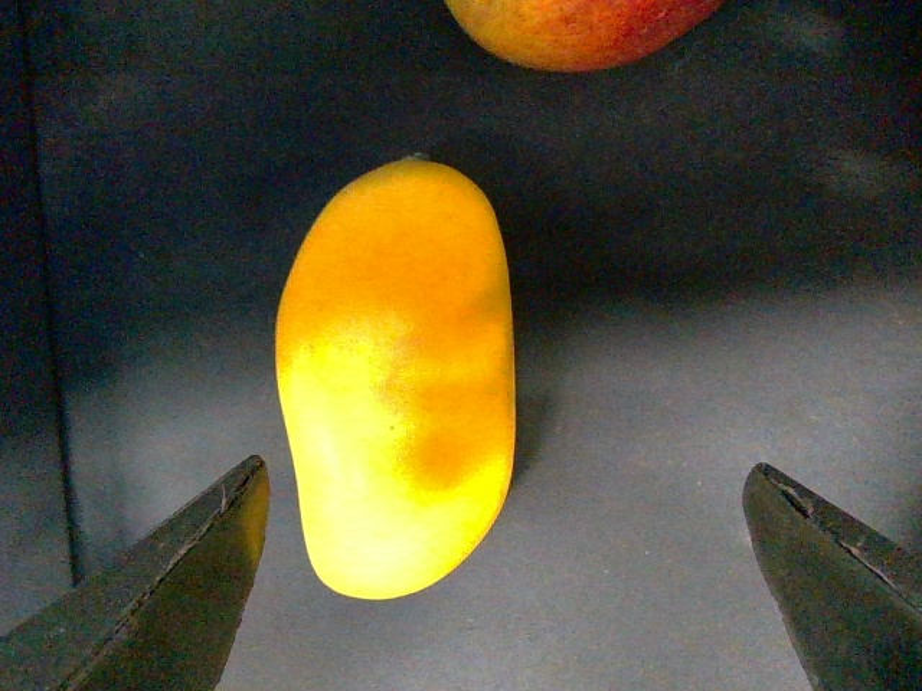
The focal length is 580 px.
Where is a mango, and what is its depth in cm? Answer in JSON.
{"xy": [396, 380], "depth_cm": 12.3}
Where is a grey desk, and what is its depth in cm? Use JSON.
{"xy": [677, 434], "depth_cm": 16.2}
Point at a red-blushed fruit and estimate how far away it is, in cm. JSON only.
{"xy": [576, 26], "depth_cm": 12.9}
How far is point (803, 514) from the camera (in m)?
0.084
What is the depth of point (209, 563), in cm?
7.8
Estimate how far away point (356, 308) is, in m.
0.124
